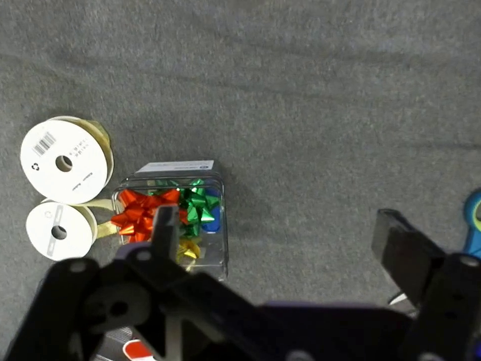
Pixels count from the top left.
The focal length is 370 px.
### Before I do anything, I need to know how wide the tape roll at pixel (65, 149) is. Give it in cm. A rough figure will do. Tell me briefly.
I'd estimate 10 cm.

### The tape roll at pixel (65, 149) — depth (cm)? A rough figure will do. Tell me briefly.
41 cm from the camera.

